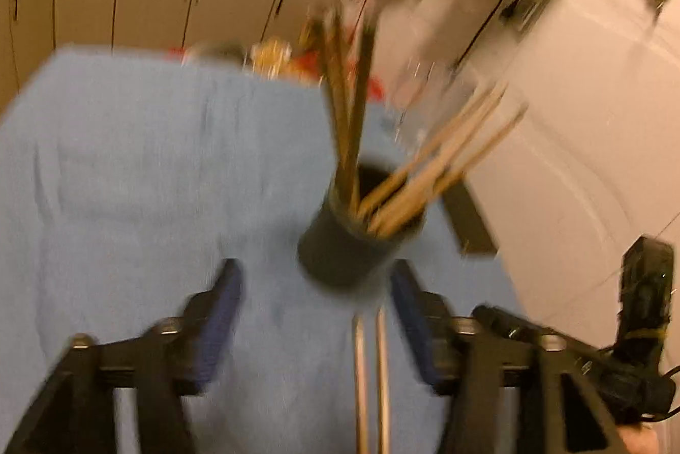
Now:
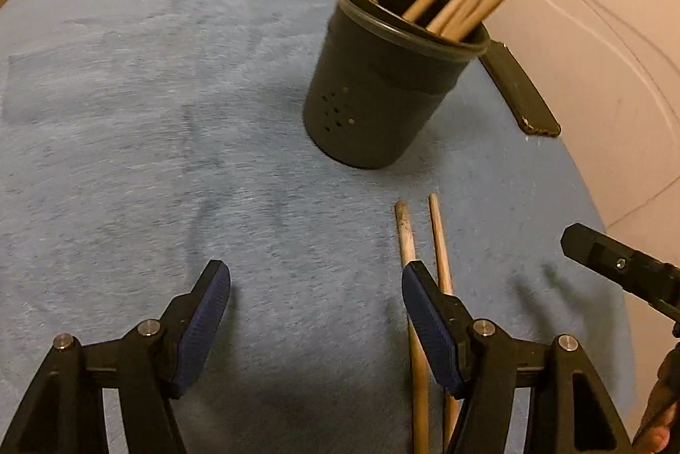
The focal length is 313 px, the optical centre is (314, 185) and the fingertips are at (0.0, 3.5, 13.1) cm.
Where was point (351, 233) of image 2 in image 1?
[323, 335]
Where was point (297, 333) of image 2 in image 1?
[282, 403]
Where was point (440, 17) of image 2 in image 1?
[395, 204]
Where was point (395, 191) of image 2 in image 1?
[354, 308]
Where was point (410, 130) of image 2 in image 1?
[367, 272]
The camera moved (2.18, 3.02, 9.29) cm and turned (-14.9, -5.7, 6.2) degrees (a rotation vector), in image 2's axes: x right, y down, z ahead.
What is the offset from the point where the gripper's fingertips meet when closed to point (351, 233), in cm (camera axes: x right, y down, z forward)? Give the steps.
Match in image 1: (323, 335)
Lens distortion: too large to triangulate
Depth ≈ 16.4 cm
Right of the camera = (x − centre x) × depth / focal length = (351 − 314) × 16.4 / 313 = 1.9 cm
Down from the camera = (y − centre y) × depth / focal length = (233 − 185) × 16.4 / 313 = 2.5 cm
Offset = (right, down, depth) − fingertips = (1.9, 2.5, 16.4) − (0.0, 3.5, 13.1) = (1.9, -1.0, 3.3) cm
Would closing now pinch that exact spot? no
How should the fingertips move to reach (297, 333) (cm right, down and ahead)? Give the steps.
Match in image 1: (282, 403)
Lens distortion: too large to triangulate
Depth ≈ 13.1 cm
Right of the camera ≈ -0.8 cm
Down from the camera ≈ 6.7 cm
Offset = (right, down, depth) − fingertips = (-0.8, 6.7, 13.1) − (0.0, 3.5, 13.1) = (-0.8, 3.2, 0.0) cm
Would closing now pinch that exact spot? no
